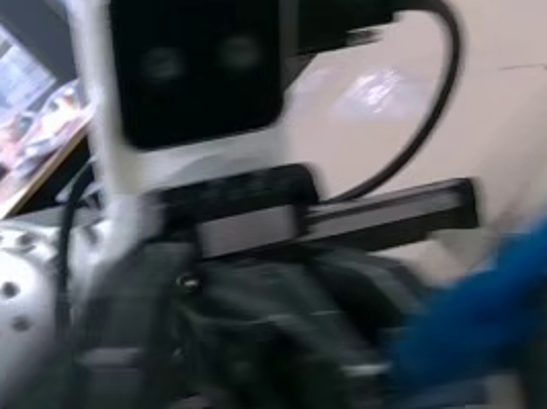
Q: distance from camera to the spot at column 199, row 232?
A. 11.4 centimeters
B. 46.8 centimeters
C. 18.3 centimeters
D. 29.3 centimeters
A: C. 18.3 centimeters
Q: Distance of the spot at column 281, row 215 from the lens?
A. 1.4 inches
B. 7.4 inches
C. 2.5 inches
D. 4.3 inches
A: B. 7.4 inches
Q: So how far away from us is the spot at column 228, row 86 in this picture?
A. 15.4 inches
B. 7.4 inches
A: B. 7.4 inches
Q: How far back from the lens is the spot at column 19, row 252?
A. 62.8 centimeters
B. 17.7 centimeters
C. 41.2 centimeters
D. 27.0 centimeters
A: D. 27.0 centimeters
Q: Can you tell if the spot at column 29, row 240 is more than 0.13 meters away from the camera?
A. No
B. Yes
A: B. Yes
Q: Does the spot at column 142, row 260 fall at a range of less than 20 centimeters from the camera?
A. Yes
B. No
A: A. Yes
